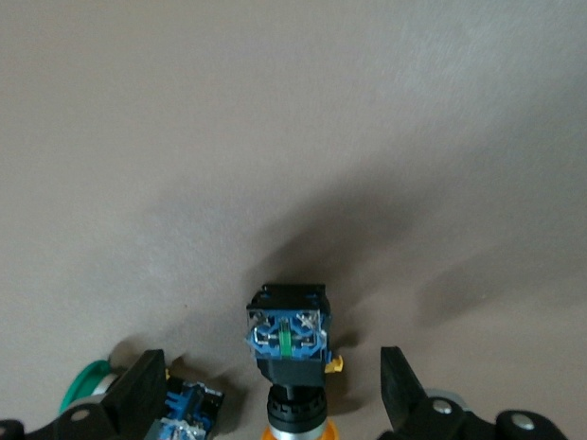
What is the true 3D distance from the orange-capped button seen at (287, 344) to point (503, 275)? No need to be exact. Reply in plain English. distance from the orange-capped button seen at (287, 344) to point (503, 275) is roughly 10 centimetres
I'd like the distance from the camera to the orange-capped button seen at (287, 344). No need to be exact. Reply in plain English. The distance from the camera to the orange-capped button seen at (287, 344) is 16 centimetres.
Tell me the distance from the viewpoint to point (368, 262). No need to be exact. Reply in plain English. Measured from the camera, point (368, 262) is 17 centimetres away.
From the camera, how far is point (345, 123)? No need to be exact. Reply in plain English. As far as I can tell, point (345, 123) is 16 centimetres from the camera.
Camera distance of point (503, 275)? No need to be exact. Reply in plain English. From the lens, point (503, 275) is about 16 centimetres away.
